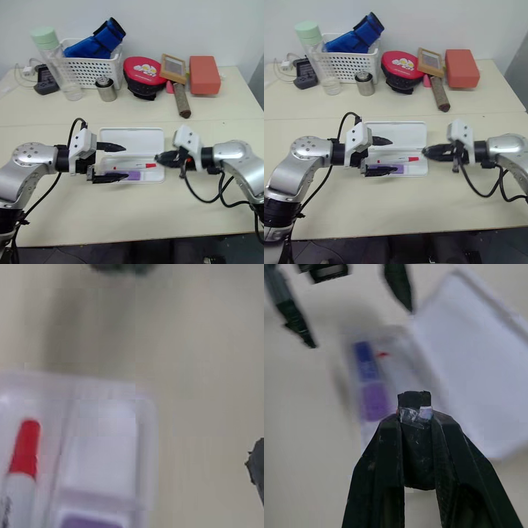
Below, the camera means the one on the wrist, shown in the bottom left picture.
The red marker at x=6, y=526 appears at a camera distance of 179 millimetres.
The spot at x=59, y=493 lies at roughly 199 millimetres from the camera.
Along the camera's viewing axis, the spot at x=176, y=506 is 202 millimetres out.
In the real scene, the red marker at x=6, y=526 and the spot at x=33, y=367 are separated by 97 millimetres, point to point.
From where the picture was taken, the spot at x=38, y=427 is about 216 millimetres away.
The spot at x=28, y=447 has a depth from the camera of 204 millimetres.
